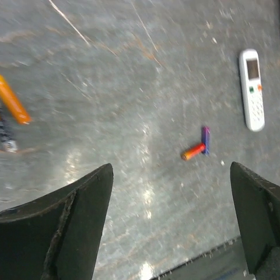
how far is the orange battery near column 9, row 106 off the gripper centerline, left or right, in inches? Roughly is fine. left 5 in
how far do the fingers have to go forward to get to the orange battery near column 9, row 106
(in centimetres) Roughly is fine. 6 cm
